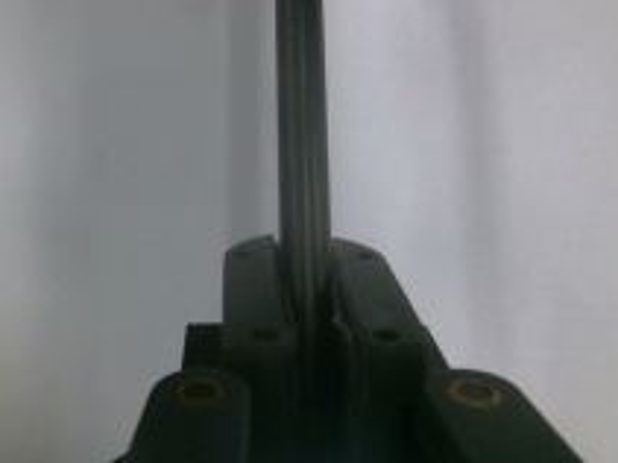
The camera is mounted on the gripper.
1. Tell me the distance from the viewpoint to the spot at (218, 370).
From the viewpoint of this photo, the spot at (218, 370) is 7.2 centimeters away.
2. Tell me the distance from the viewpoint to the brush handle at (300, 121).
From the viewpoint of this photo, the brush handle at (300, 121) is 9.8 centimeters away.
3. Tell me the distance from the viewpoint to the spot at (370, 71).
From the viewpoint of this photo, the spot at (370, 71) is 16.1 centimeters away.
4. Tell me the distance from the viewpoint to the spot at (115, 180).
From the viewpoint of this photo, the spot at (115, 180) is 16.2 centimeters away.
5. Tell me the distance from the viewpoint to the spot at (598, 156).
From the viewpoint of this photo, the spot at (598, 156) is 15.8 centimeters away.
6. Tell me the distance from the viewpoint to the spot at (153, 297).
From the viewpoint of this photo, the spot at (153, 297) is 15.9 centimeters away.
